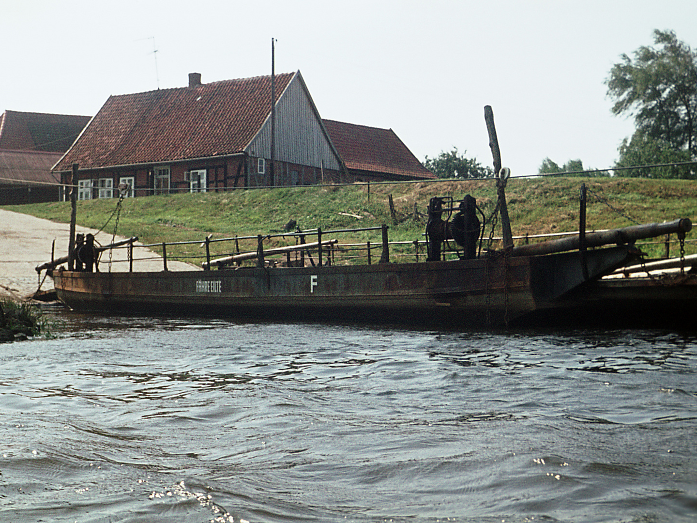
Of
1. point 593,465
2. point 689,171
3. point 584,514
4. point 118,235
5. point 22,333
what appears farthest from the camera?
point 689,171

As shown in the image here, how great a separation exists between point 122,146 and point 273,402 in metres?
38.6

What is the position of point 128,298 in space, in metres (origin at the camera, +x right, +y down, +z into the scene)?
(-6.36, 1.07, 19.61)

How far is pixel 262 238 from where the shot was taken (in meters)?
16.3

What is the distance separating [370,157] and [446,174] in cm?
1071

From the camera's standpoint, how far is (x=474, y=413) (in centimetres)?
637

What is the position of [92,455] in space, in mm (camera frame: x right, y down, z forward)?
(-1912, 1450, 5063)

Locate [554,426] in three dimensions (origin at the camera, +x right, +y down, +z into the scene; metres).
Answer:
(1.73, 1.38, 5.78)

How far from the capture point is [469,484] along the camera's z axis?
14.3 ft

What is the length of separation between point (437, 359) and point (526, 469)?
203 inches

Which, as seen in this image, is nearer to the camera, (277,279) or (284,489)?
(284,489)

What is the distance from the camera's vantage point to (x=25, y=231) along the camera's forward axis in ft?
99.0

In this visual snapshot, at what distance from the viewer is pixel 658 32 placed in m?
53.0

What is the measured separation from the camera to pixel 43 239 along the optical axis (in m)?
28.5

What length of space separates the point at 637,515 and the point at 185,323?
1381cm

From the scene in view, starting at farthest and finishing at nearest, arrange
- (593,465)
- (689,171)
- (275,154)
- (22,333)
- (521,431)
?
(689,171) → (275,154) → (22,333) → (521,431) → (593,465)

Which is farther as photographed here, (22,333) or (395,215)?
(395,215)

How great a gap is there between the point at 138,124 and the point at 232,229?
1723 cm

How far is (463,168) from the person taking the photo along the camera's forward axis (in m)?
55.9

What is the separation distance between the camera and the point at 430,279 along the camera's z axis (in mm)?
13733

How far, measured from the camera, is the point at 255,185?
3718cm

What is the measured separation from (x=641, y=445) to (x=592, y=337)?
23.8 ft
